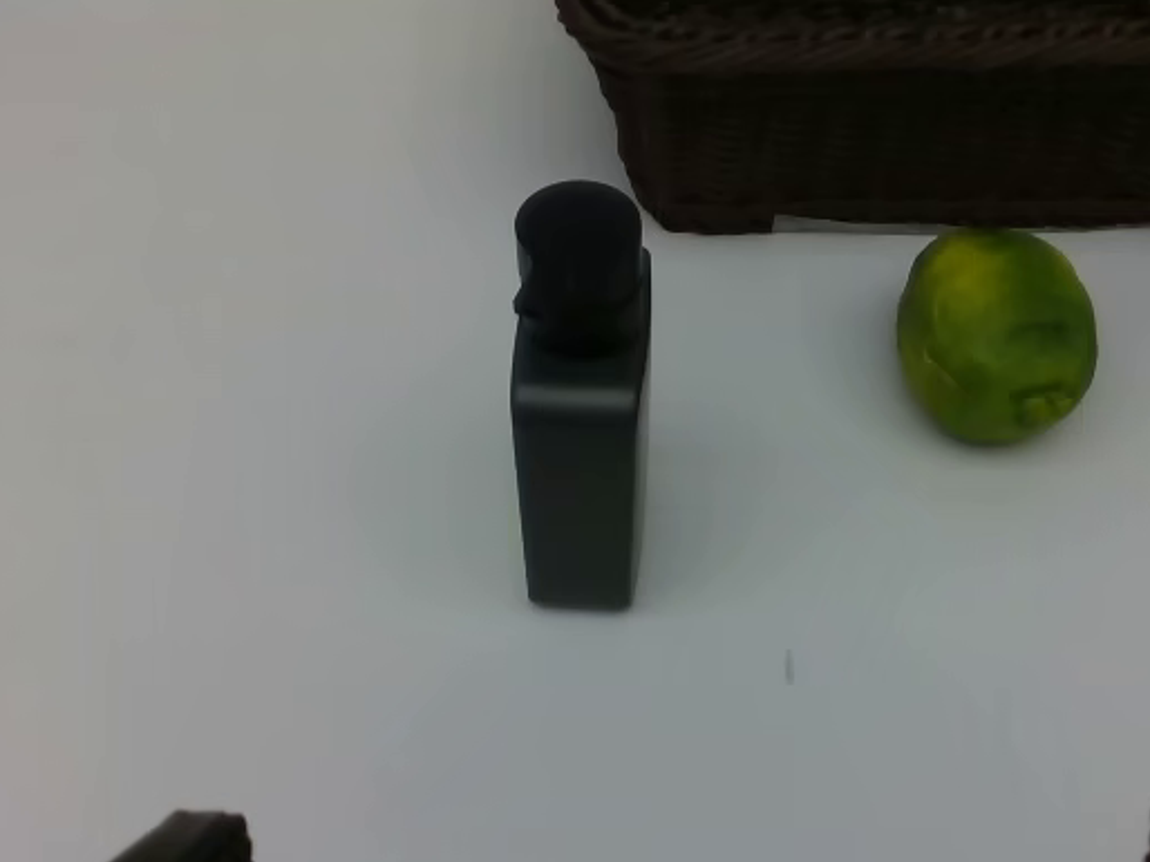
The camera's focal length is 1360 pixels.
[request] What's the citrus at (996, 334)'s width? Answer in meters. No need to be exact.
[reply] 0.07 meters
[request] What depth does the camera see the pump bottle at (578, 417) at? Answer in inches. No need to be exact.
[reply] The depth is 14 inches.
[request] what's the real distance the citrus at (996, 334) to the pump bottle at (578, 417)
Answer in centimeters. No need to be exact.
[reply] approx 17 centimeters
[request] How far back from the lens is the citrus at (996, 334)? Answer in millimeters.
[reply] I'd say 445 millimeters.
